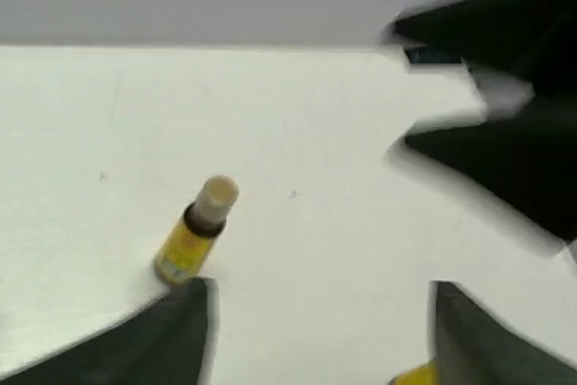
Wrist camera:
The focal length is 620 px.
**Figure out whether the yellow label seen at column 183, row 255 lies left or right of the hand.**
Left.

**How far does the hand need to go straight ahead to be even with the yellow label seen at column 183, row 255?**
Approx. 0.243 metres.

